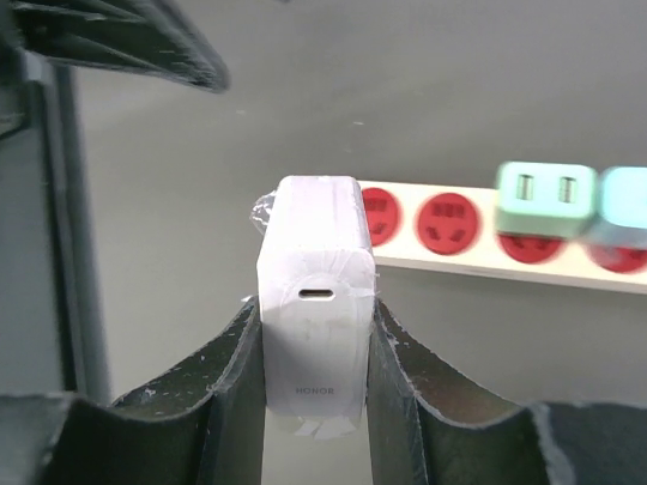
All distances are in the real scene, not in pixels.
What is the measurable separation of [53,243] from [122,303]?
3.43 inches

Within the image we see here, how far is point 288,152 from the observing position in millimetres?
339

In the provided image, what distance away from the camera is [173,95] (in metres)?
0.38

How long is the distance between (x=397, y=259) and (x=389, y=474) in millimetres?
187

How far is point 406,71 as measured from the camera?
327mm

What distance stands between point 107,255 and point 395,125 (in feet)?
0.78

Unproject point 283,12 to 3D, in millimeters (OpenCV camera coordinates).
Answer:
(-31, -180, 369)

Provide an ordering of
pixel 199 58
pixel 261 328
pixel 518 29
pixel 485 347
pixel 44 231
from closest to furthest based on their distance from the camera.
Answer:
pixel 261 328, pixel 199 58, pixel 485 347, pixel 518 29, pixel 44 231

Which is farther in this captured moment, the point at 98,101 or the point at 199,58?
the point at 98,101

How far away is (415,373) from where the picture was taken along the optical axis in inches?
3.47

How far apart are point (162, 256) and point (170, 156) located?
8.0cm

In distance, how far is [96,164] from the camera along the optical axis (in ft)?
1.27

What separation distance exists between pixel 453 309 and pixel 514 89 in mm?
149

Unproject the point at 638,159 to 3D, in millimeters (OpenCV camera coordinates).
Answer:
(186, -49, 272)

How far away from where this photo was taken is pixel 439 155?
12.09 inches

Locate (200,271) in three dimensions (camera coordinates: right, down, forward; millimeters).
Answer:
(-88, 21, 337)

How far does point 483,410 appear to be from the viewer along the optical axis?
68 millimetres

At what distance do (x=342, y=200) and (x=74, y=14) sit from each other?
13.6cm

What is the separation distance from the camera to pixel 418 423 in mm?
66

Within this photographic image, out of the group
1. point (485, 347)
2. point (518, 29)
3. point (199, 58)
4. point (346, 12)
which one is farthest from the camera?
point (346, 12)

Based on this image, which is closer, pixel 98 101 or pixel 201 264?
pixel 201 264

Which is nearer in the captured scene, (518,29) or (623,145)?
(623,145)

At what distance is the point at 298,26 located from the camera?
0.36 meters
